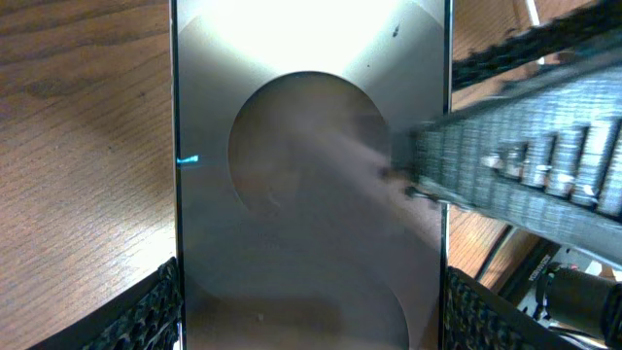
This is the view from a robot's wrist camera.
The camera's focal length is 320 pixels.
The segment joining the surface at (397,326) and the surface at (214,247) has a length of 58 millimetres.
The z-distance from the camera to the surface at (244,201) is 89 millimetres.
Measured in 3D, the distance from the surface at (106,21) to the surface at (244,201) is 172 millimetres.
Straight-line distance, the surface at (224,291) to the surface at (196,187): 31 millimetres.
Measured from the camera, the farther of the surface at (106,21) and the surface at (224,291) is the surface at (106,21).
